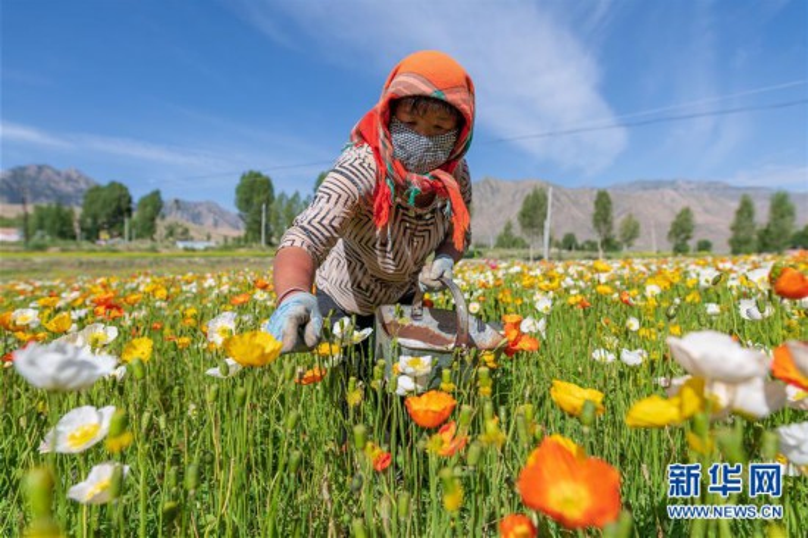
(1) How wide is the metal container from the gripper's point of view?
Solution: 1.0 ft
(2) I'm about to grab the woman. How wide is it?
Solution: 1.3 ft
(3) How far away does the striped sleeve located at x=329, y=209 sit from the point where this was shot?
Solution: 4.9 ft
